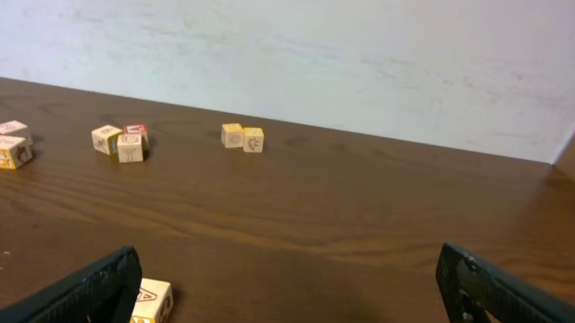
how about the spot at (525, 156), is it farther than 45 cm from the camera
yes
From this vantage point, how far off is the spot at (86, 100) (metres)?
0.555 m
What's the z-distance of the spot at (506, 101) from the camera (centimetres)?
56.8 cm
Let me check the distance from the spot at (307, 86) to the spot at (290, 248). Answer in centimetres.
33.9 cm
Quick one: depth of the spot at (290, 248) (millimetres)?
325 mm
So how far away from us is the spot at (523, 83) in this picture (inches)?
21.7 in
